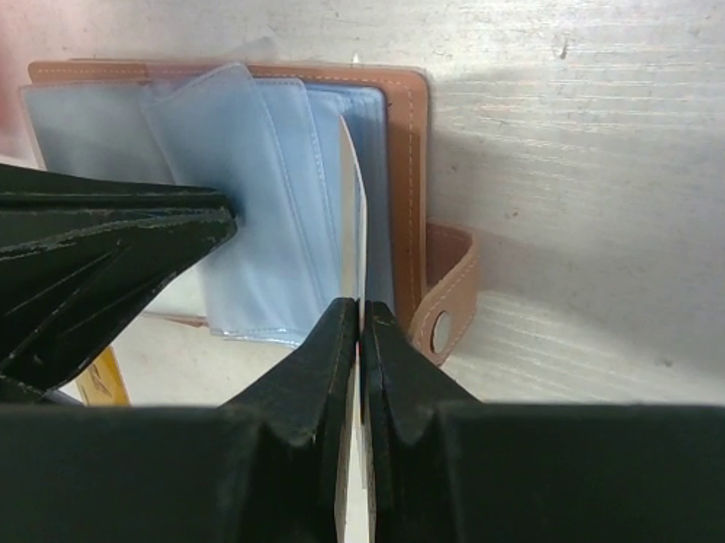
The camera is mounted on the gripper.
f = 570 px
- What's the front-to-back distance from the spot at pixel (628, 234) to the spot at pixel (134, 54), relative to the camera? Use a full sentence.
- The spot at pixel (134, 54) is more remote from the camera than the spot at pixel (628, 234) by 6.3cm.
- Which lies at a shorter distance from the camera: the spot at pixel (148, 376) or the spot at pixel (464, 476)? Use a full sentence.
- Out of the spot at pixel (148, 376) and the spot at pixel (464, 476), closest to the camera is the spot at pixel (464, 476).
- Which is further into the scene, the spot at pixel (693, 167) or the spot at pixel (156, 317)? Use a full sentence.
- Seen from the camera, of the spot at pixel (693, 167) and the spot at pixel (156, 317) the further one is the spot at pixel (156, 317).
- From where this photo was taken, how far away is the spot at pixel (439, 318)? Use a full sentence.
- The camera is separated from the spot at pixel (439, 318) by 14.7cm.
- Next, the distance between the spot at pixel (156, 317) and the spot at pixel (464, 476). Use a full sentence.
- The segment joining the spot at pixel (156, 317) and the spot at pixel (464, 476) has a length of 25.3cm.
